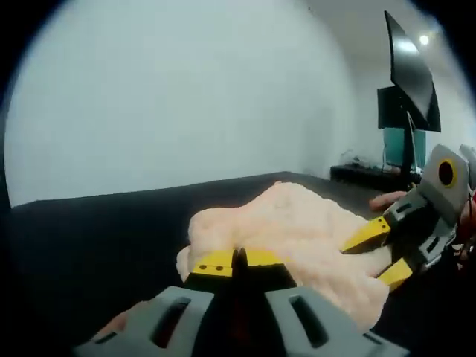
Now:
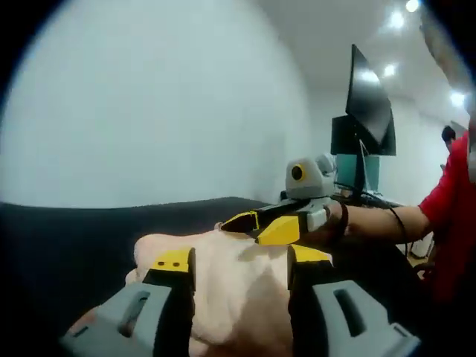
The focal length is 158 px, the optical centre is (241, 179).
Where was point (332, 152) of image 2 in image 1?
[380, 126]
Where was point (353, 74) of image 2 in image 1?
[393, 43]
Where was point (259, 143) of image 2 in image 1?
[308, 115]
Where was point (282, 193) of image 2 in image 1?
[332, 168]
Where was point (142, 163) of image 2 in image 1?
[191, 141]
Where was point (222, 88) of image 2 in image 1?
[263, 62]
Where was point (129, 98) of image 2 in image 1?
[168, 80]
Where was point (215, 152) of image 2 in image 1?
[265, 126]
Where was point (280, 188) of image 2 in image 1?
[331, 163]
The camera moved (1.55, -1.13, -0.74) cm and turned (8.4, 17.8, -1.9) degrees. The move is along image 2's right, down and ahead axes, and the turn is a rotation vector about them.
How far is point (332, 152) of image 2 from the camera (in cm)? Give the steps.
In image 1: (380, 126)
Lens distortion: too large to triangulate
Estimated depth: about 110.4 cm
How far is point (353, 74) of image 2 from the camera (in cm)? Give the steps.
In image 1: (393, 43)
Lens distortion: too large to triangulate
Estimated depth: about 40.0 cm
